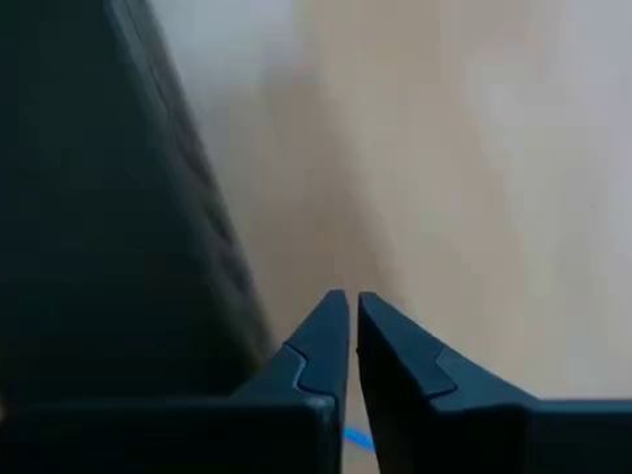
**Question:** What distance is there between the point at (x=291, y=179) and the point at (x=274, y=248)? [cm] Reply in plain English.
**Answer:** They're about 2.1 centimeters apart.

**Question:** What's the camera depth reading for the point at (x=291, y=179)? [cm] Reply in plain English.
**Answer:** Roughly 13.1 centimeters from the viewpoint.

**Question:** How much is the distance from the point at (x=441, y=283) to the point at (x=469, y=116)? [cm] Reply in plain English.
**Answer:** It's about 5.2 centimeters.

**Question:** What's the camera's distance to the point at (x=229, y=153)? [cm] Reply in plain English.
**Answer:** 13.0 centimeters.

**Question:** Along the viewing direction, how far away is the point at (x=441, y=283)? [cm] Reply in plain English.
**Answer:** That's 13.2 centimeters.

